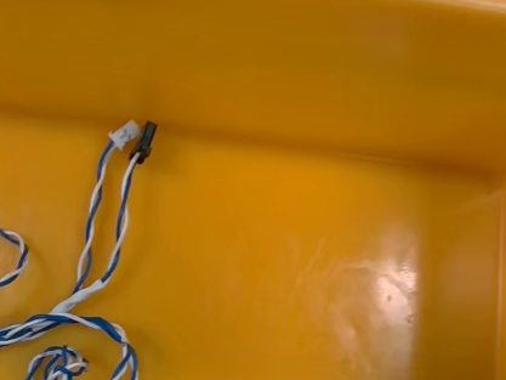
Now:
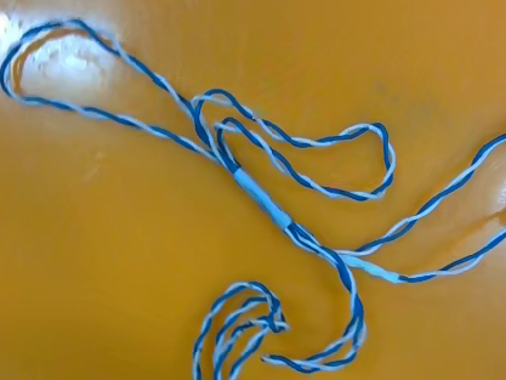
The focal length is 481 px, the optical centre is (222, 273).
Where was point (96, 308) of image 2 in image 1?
out of view
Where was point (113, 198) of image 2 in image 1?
out of view
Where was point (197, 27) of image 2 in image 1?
out of view
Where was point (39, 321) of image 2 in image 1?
out of view
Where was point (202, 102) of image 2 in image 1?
out of view
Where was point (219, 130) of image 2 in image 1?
out of view
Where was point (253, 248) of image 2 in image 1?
out of view
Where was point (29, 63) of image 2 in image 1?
out of view
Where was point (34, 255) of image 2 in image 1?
out of view
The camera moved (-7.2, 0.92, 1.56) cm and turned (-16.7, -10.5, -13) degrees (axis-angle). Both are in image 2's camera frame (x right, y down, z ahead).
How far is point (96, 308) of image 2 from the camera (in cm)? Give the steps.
Match in image 1: out of view, so can't triangulate
Depth by eye: about 14.3 cm
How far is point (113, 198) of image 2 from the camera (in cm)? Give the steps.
Match in image 1: out of view, so can't triangulate
Depth by eye: about 13.6 cm
